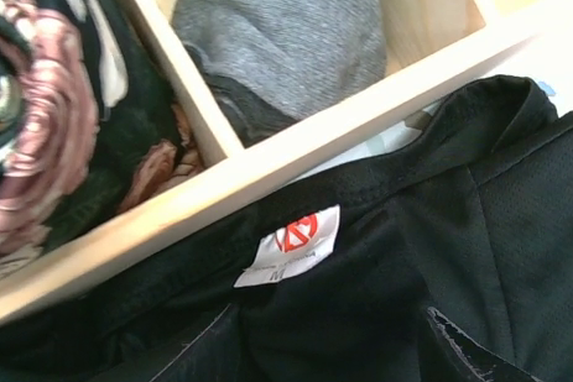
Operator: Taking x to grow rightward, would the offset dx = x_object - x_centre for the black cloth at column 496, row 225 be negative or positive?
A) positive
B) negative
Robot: A) positive
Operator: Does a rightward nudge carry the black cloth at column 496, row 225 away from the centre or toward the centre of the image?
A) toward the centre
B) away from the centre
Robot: B) away from the centre
